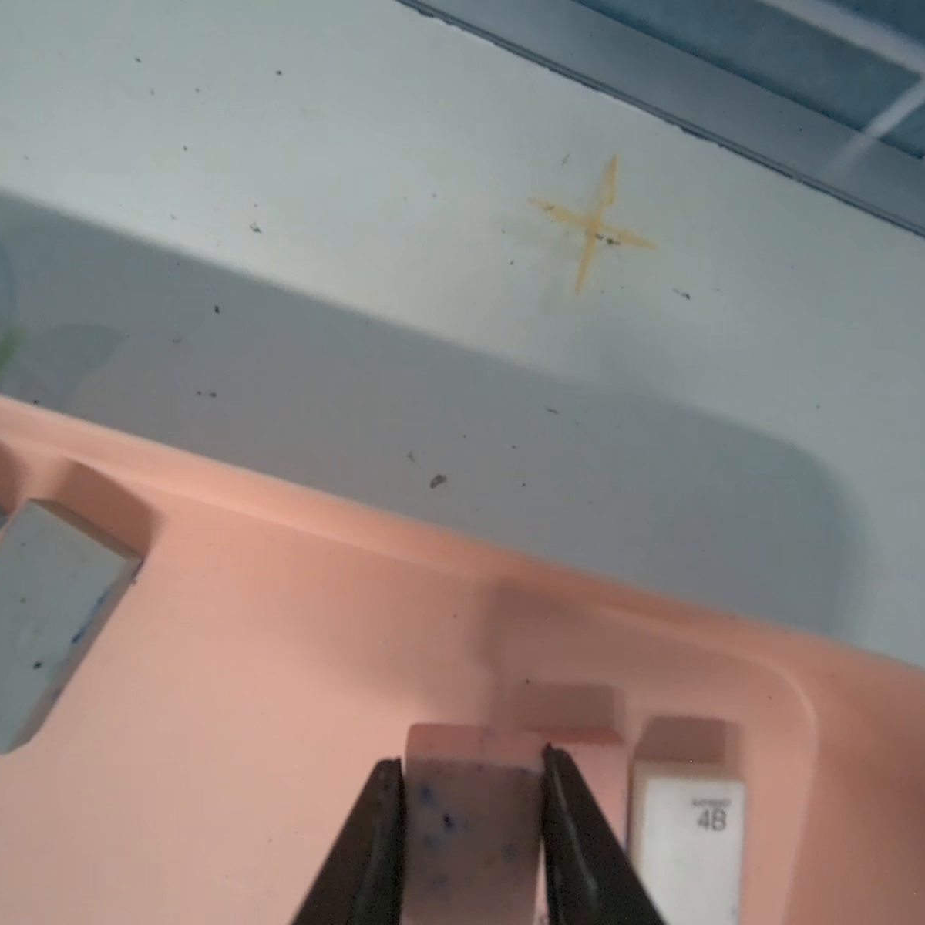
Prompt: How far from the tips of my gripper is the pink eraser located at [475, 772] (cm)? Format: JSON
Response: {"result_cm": 1.3}

